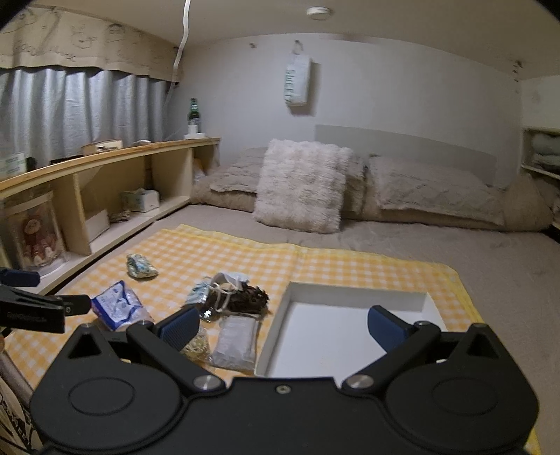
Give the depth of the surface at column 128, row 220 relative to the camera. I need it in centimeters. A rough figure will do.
90 cm
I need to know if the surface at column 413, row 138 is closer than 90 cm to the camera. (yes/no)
No
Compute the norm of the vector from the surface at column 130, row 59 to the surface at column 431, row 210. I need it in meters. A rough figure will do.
1.60 m
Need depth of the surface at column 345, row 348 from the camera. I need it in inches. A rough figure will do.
17 in
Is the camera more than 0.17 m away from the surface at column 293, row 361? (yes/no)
Yes
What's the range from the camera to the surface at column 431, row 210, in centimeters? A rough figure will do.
102 cm
